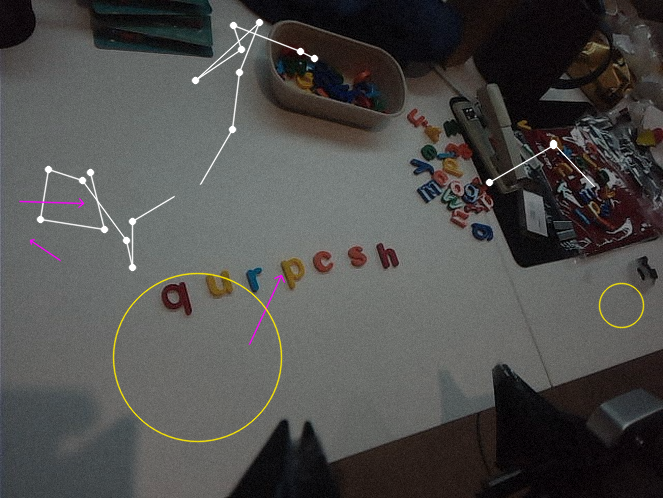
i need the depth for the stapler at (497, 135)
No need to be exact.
Approximately 27 in.
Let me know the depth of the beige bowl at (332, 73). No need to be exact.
Looks like 25 in.
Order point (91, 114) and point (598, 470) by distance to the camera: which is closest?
Going with point (598, 470).
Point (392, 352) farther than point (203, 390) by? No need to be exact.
4 in, approximately.
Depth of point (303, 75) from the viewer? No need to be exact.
24 in or so.
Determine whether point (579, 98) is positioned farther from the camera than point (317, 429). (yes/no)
yes
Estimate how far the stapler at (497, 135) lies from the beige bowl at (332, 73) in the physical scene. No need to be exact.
I get 10 in.
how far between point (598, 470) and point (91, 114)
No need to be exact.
Best guess: 22 in.
